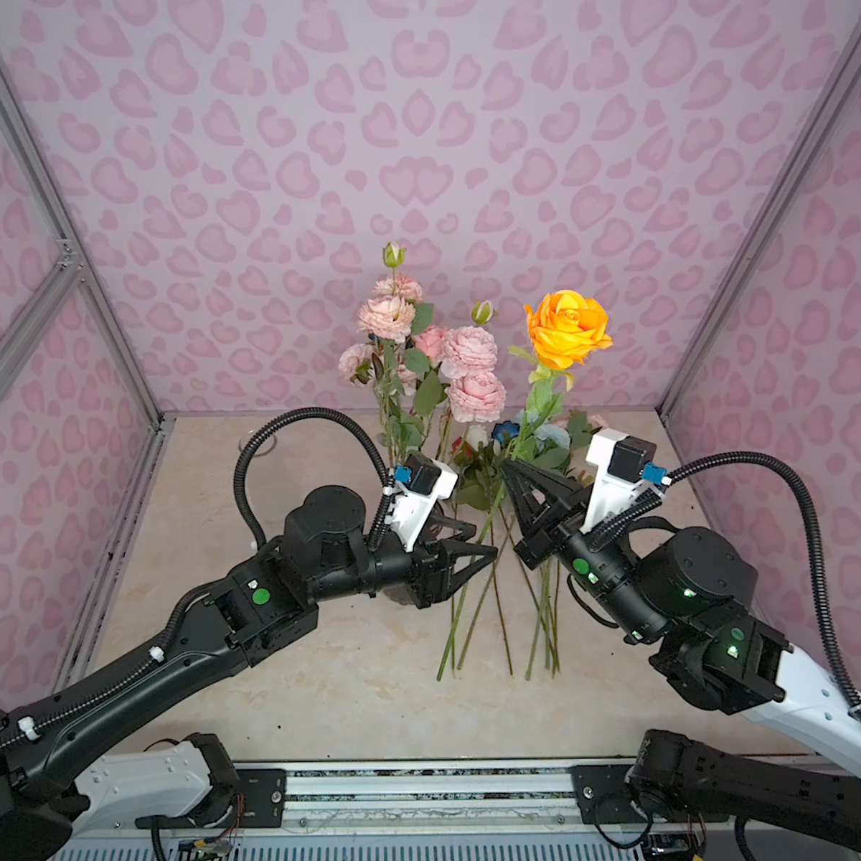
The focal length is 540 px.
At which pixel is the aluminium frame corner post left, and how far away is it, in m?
(45, 189), 0.852 m
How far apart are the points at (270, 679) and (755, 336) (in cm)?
105.1
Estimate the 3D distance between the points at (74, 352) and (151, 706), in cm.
77.2
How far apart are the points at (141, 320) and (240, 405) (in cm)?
28.1
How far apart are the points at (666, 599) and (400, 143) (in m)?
0.771
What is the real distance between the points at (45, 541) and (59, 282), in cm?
43.2
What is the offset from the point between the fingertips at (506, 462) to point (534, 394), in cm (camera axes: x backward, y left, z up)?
5.7, -1.3, 6.4
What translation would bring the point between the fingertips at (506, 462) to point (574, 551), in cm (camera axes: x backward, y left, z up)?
6.2, -4.9, -8.2
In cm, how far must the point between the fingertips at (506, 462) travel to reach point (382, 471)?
13.5
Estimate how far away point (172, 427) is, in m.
1.217
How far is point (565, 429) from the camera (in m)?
1.116
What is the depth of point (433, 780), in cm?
77.5
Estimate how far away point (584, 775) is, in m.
0.762
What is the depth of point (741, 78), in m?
0.782
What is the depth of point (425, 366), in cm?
73.0
